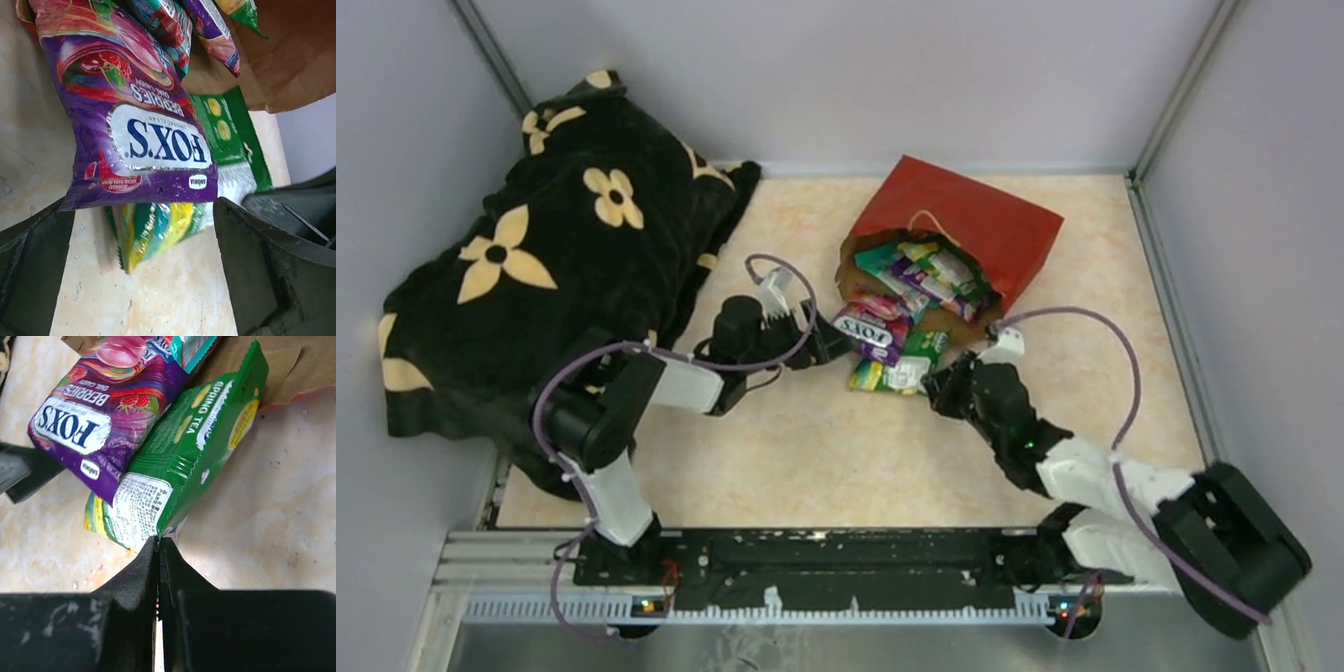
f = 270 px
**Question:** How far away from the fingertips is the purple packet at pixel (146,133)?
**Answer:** 3.9 centimetres

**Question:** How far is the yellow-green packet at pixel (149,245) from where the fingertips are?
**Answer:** 5.2 centimetres

